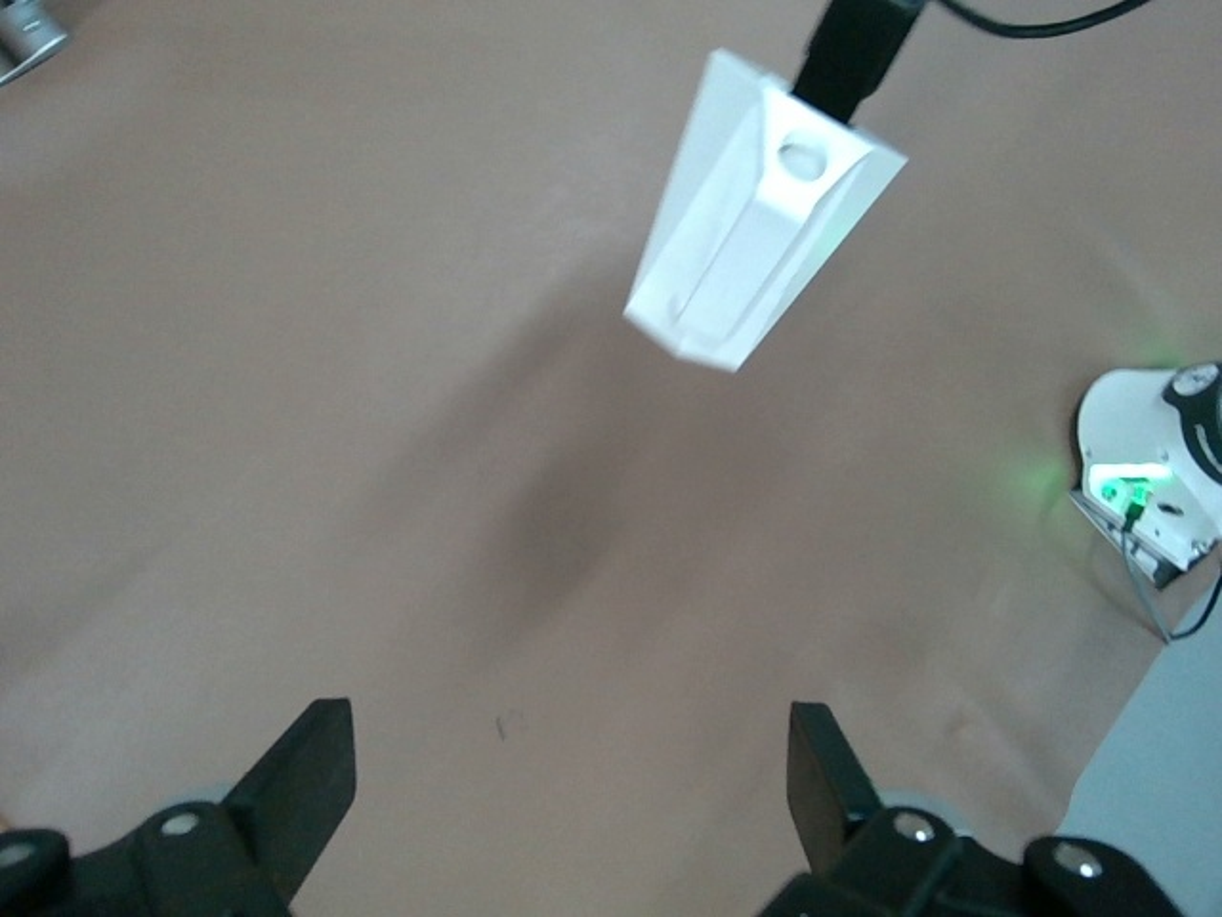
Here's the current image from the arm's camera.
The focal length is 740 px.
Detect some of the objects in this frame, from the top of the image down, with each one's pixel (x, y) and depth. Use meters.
- white electronic device: [764, 186]; 0.322 m
- white electronic device: [1150, 442]; 0.718 m

